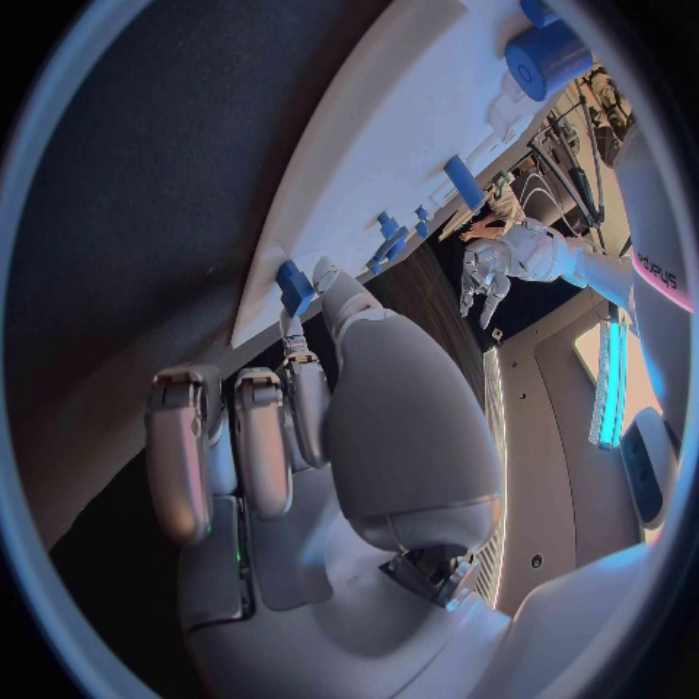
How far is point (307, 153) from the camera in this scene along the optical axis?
57 millimetres

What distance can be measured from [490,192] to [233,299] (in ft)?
6.27

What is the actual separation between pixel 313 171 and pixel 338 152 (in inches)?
0.44

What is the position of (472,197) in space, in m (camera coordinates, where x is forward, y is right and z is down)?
(0.116, 0.100, -0.095)

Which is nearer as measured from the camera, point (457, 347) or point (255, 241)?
point (255, 241)

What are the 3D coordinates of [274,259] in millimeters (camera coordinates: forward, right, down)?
(106, -40, -42)

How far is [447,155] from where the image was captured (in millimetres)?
103

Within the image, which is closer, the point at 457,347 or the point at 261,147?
the point at 261,147

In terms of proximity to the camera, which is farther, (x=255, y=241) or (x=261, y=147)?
(x=255, y=241)

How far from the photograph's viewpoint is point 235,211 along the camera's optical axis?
2.55 inches

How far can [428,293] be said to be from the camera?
1.74m

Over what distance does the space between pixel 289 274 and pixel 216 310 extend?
0.165 feet

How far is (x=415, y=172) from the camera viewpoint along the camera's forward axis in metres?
0.10

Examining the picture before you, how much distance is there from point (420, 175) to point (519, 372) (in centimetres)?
271.3

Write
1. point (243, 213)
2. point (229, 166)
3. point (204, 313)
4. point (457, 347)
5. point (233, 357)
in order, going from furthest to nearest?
1. point (457, 347)
2. point (233, 357)
3. point (204, 313)
4. point (243, 213)
5. point (229, 166)

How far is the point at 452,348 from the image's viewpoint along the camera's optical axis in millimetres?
1706

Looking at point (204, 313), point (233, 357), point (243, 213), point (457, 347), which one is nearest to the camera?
point (243, 213)

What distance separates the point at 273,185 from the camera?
69mm

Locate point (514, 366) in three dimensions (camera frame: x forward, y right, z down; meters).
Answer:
(1.923, 2.160, 0.174)

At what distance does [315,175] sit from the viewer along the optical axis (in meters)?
0.06

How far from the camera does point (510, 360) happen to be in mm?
2042

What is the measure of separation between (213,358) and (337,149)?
0.17 meters

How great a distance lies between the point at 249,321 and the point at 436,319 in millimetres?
1782
